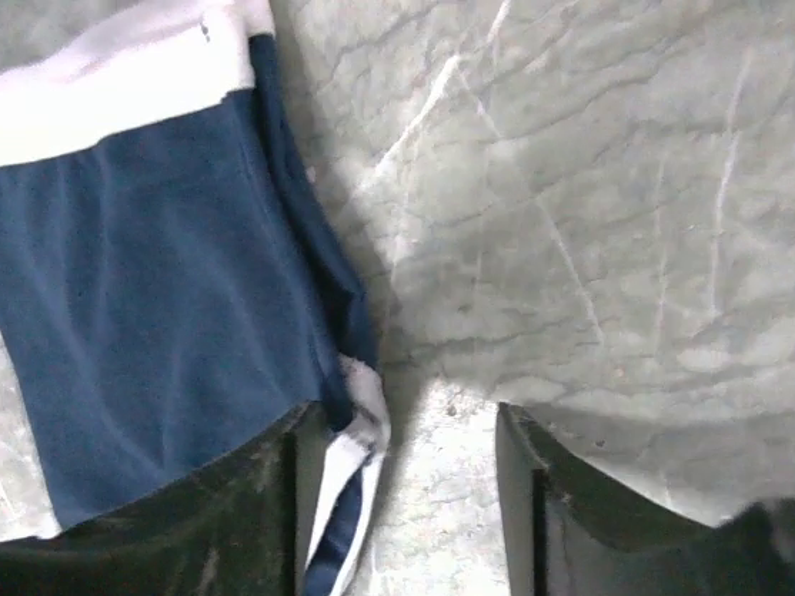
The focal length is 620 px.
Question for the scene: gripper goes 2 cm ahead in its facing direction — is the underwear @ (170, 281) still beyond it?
yep

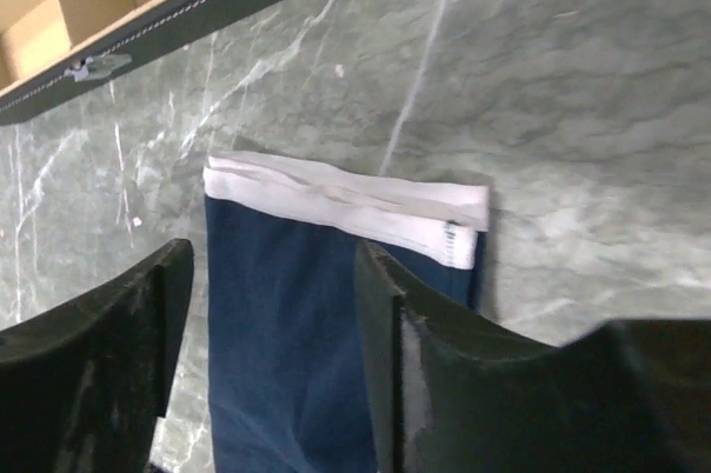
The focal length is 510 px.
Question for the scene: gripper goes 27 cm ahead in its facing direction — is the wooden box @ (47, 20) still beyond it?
nope

